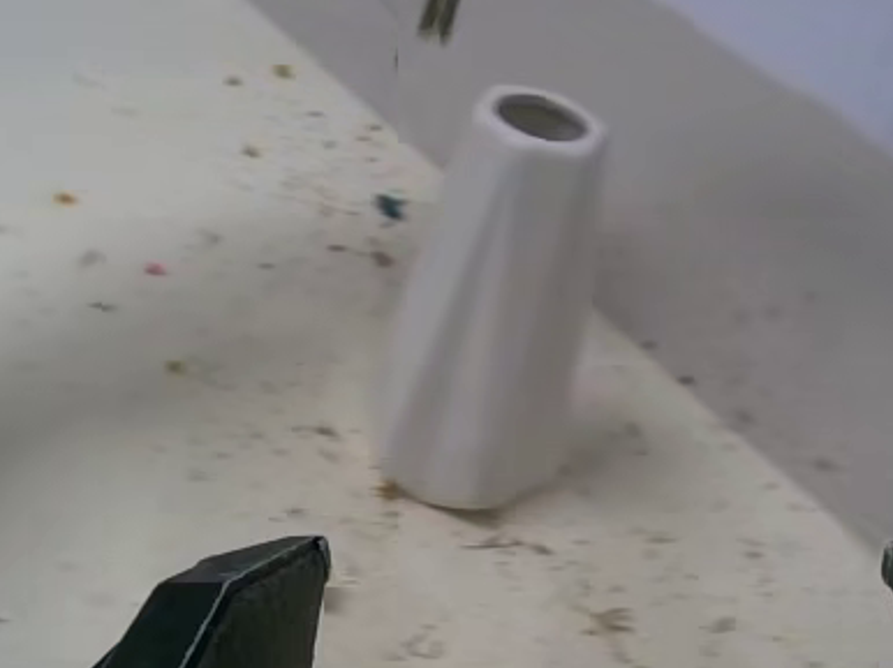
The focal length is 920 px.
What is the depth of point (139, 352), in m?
0.36
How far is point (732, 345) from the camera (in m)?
0.47
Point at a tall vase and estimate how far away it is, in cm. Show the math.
Location: (496, 301)
Opposite edges: (458, 507), (529, 87)
Span in the image = √((529 - 458)² + (507 - 87)²) = 426 px
Real span ≈ 14.3 cm
Distance = focal length × real span / span in the image = 920 × 14.3 / 426 = 30.9 cm
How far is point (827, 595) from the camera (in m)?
0.36
